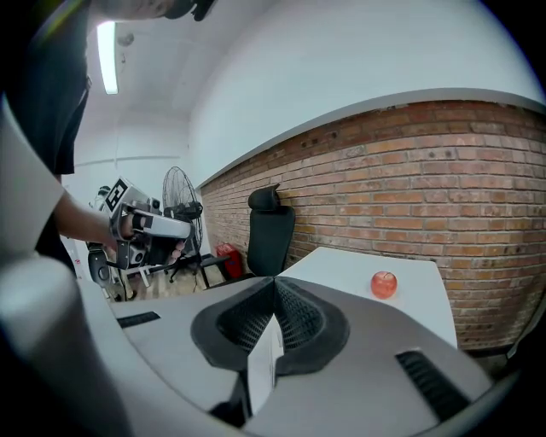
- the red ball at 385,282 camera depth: 0.270 metres
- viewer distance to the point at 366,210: 0.555 metres
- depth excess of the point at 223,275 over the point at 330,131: 0.404 metres
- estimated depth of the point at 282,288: 0.094 metres
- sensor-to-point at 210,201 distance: 2.078 metres
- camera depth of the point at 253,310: 0.081 metres
